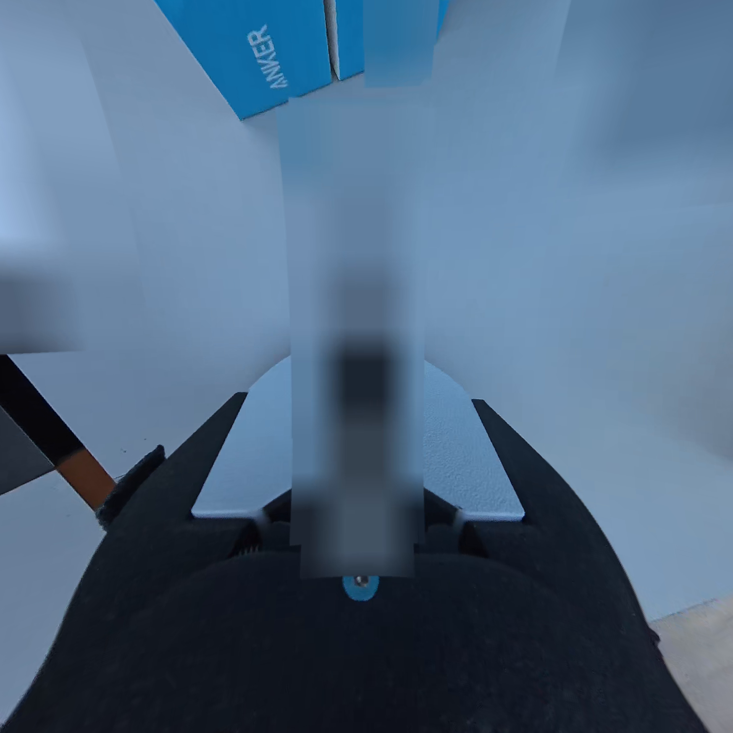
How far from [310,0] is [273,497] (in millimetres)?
126

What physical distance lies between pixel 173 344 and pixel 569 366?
19.0cm

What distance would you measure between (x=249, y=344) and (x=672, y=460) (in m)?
0.236

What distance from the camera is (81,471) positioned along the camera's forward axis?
156 mm

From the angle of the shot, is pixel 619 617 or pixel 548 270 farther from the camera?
pixel 548 270

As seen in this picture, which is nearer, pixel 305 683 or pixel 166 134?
pixel 305 683

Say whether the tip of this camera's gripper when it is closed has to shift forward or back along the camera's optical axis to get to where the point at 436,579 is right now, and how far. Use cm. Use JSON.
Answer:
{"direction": "back", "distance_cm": 9.4}

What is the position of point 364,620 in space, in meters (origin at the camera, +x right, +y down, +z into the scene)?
(0.000, 0.037, 0.045)

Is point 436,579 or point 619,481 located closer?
point 436,579

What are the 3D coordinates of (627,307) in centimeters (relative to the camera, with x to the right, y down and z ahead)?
(12.5, -2.8, 14.7)

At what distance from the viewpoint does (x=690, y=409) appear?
164 mm

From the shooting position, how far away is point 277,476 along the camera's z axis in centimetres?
6.9

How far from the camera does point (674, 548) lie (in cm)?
19.1

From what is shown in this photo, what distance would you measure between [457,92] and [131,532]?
0.171 meters

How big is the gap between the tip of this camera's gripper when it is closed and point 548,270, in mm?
91

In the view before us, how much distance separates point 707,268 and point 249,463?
212mm

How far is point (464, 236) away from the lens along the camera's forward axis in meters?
0.134

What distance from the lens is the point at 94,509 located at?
16.2 cm

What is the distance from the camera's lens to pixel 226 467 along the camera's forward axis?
7.1 cm

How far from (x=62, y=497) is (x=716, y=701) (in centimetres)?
281.6

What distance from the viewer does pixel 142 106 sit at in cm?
11.5

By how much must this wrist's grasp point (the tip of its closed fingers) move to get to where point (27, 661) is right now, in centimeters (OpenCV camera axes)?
(-20.3, 18.8, 4.3)

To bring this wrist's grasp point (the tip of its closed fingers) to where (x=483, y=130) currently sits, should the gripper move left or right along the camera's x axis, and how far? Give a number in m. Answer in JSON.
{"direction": "right", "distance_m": 0.049}

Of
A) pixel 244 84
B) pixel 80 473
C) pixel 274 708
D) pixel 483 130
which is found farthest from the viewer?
pixel 80 473

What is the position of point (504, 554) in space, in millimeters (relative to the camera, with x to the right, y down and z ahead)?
(25, 34, 56)

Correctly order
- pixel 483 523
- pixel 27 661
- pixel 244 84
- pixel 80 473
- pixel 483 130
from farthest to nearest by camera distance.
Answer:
pixel 27 661, pixel 80 473, pixel 483 130, pixel 244 84, pixel 483 523

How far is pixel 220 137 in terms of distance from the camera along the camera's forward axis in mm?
119
